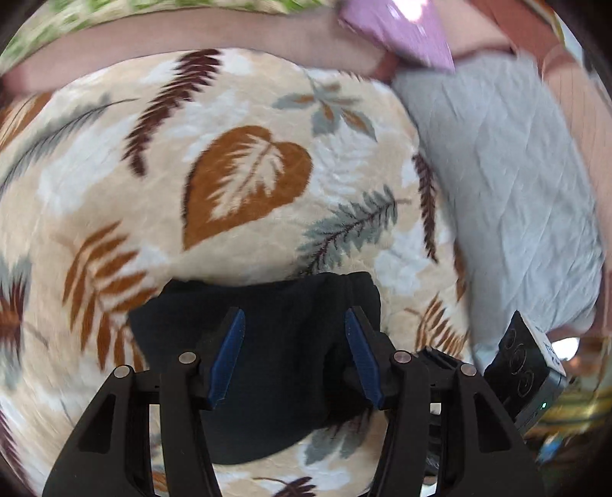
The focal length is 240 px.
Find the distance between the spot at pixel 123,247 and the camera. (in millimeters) 168 mm
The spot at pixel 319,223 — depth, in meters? 0.250 m
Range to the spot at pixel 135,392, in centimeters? 5.7 cm
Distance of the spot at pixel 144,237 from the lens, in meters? 0.178 m
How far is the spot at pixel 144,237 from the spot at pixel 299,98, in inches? 10.7 in
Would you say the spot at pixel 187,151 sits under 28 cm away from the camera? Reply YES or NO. YES
